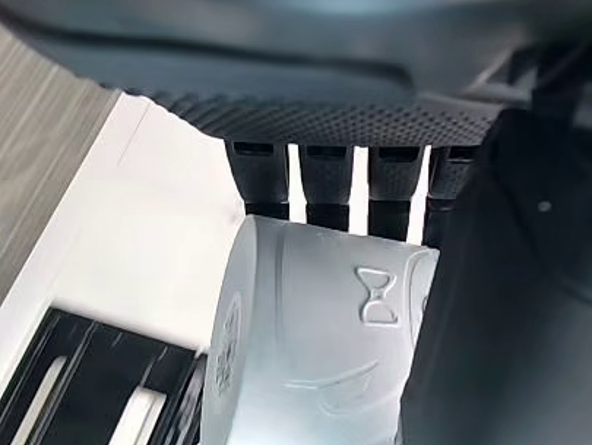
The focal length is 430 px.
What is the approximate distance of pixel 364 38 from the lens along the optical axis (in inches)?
1.91

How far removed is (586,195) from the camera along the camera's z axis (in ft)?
0.13

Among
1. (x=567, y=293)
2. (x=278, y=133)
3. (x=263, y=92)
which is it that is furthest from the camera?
(x=278, y=133)

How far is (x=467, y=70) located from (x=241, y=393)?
84mm

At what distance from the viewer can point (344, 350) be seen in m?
0.10

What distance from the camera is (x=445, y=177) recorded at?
0.388ft

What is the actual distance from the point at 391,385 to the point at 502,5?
8.3 cm

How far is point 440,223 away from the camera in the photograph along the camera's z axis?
0.426ft

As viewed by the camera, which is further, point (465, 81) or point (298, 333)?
point (298, 333)

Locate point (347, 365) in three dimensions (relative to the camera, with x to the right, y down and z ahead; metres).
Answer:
(0.012, 0.034, 0.102)

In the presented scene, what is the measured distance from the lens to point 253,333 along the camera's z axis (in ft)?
0.35

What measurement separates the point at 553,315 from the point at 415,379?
0.03 metres

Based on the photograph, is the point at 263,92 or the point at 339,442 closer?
the point at 263,92

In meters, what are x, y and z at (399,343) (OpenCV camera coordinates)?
(0.026, 0.030, 0.105)

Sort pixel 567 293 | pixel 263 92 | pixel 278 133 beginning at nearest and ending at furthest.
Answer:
1. pixel 567 293
2. pixel 263 92
3. pixel 278 133

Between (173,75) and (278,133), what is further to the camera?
(278,133)

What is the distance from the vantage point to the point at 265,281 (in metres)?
0.12

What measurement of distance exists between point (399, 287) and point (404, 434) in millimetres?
52

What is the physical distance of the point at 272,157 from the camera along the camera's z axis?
12.9 centimetres

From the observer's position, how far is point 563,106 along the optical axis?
0.145 feet

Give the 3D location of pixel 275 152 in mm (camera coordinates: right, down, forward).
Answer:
(-5, -20, 129)

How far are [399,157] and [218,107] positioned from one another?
5.4cm
